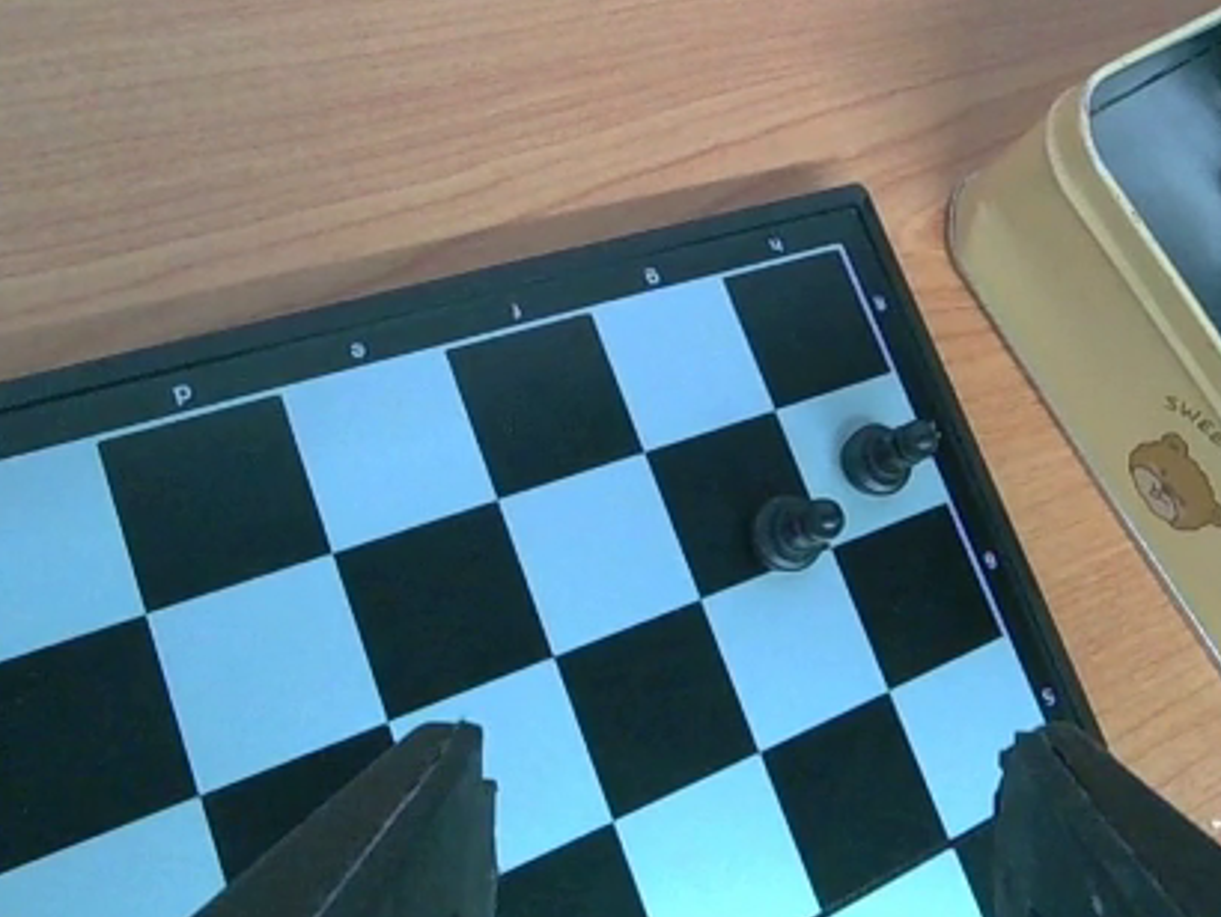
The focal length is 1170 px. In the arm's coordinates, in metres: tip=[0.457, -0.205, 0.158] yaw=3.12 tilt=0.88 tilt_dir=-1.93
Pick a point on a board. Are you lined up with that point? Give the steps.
Board: pixel (117, 608)
Spot straight below the gripper: (463, 824)
Offset right in the picture: about -0.064 m
Offset up in the picture: about 0.033 m
Picture right, in the arm's axes = (cos(yaw), sin(yaw)) = (cos(3.12), sin(3.12)) = (-1.000, 0.022)
Picture up, in the arm's axes = (-sin(yaw), cos(yaw)) = (-0.022, -1.000)
Move = offset right * picture right + offset up * picture up = -0.064 * (-1.000, 0.022) + 0.033 * (-0.022, -1.000) = (0.063, -0.034) m
Goal = tip + move = (0.457, -0.205) + (0.063, -0.034) = (0.520, -0.239) m
Distance to move = sqrt(0.063^2 + (-0.034)^2) = 0.072 m
Lined up (within 0.02 m)? 0.072 >= 0.02, so no
